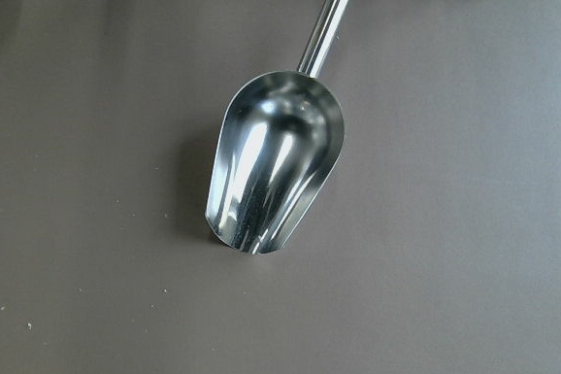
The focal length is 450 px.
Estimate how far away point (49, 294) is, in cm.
37.3
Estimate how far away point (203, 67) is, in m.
0.41
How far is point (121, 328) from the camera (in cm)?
37.0
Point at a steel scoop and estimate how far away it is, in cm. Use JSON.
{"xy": [282, 128], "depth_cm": 37.7}
